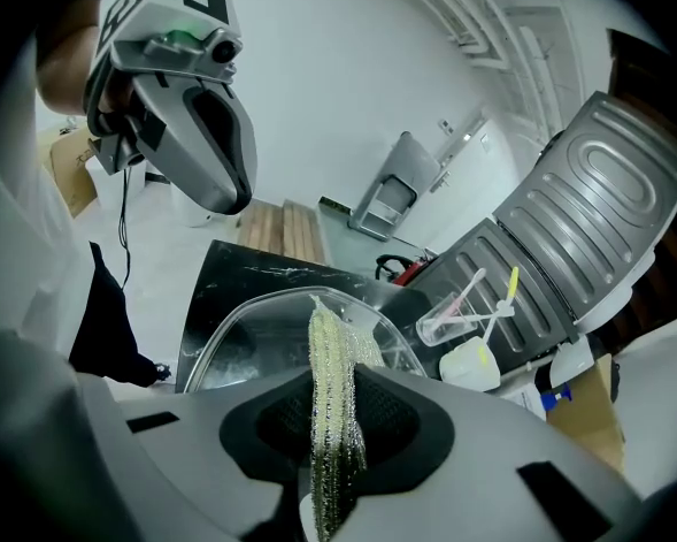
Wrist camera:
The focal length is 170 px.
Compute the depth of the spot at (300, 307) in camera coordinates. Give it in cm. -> The depth is 21.5 cm.
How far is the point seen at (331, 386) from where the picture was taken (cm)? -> It's about 7.7 cm away.
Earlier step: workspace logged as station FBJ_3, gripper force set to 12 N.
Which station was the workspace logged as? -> It was logged as station FBJ_3.
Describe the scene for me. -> A gripper in the foreground has a shiny, yellowish-green strip of cloth at its jaws, above a clear container on a black surface. A second handheld gripper is at upper left, and ribbed grey panels with a clear cup, a white cup and some brushes are on the right. The background is a white-walled room with pipes and cardboard boxes.
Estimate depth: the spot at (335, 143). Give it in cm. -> Roughly 144.3 cm.
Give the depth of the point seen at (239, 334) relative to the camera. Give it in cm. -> Maybe 15.4 cm.
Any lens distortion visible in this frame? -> Yes, it's a wide fisheye view with curved lines and dark corners.
